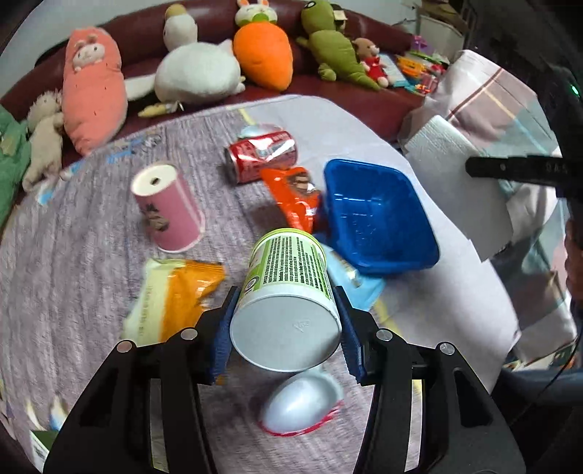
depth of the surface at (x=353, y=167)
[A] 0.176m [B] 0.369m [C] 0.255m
[C]
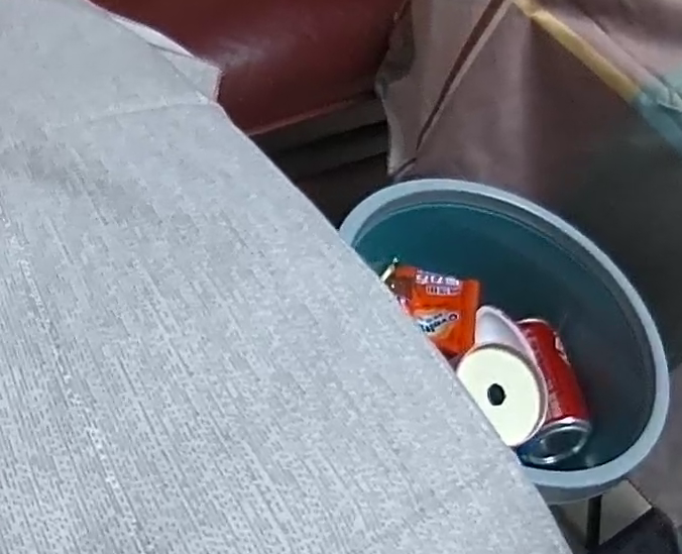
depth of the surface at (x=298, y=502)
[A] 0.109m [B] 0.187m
[B]
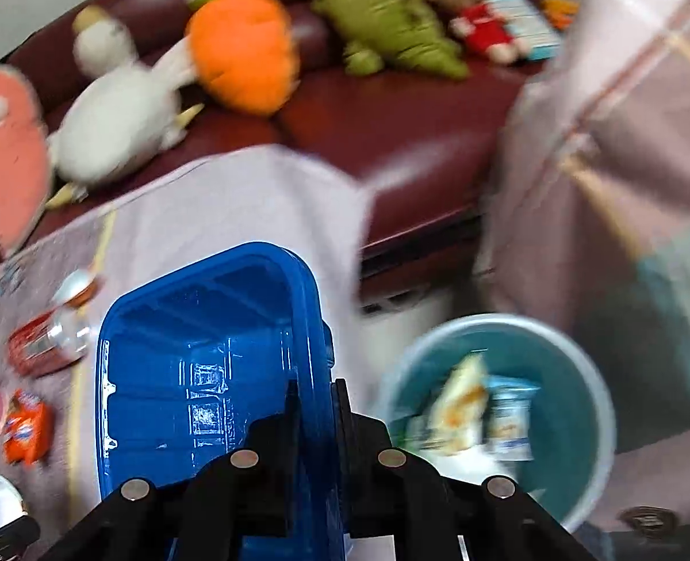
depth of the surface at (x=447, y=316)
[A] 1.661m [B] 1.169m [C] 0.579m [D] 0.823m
[D]
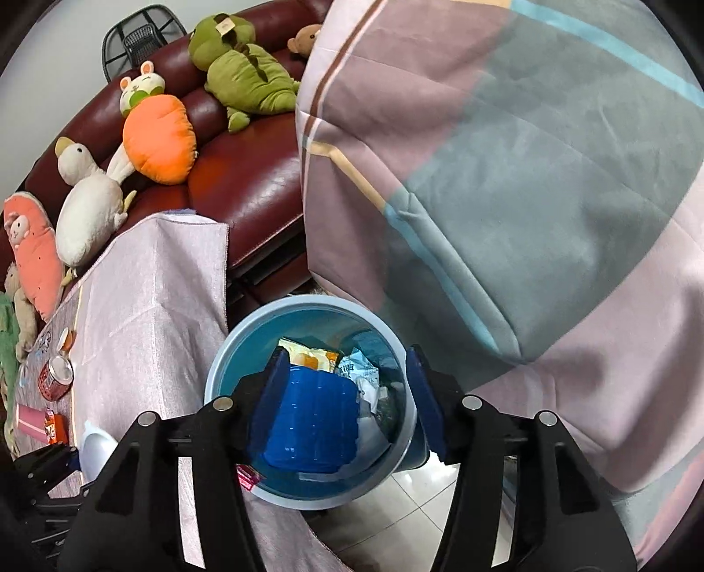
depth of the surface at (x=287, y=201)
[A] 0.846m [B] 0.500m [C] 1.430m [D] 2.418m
[B]
